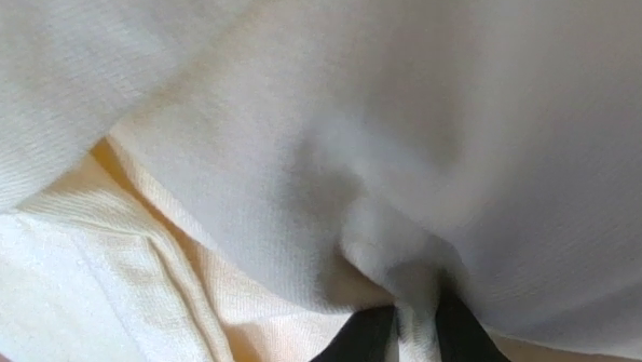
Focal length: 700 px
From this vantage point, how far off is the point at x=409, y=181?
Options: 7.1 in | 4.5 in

4.5 in

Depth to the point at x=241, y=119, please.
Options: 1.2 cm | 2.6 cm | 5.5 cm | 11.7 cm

11.7 cm

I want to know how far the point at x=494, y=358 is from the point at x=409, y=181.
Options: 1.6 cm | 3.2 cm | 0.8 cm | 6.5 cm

3.2 cm

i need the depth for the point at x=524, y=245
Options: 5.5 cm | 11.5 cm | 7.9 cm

11.5 cm

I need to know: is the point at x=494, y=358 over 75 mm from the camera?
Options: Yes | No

Yes

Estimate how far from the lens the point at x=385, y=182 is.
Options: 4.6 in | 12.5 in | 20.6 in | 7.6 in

4.6 in

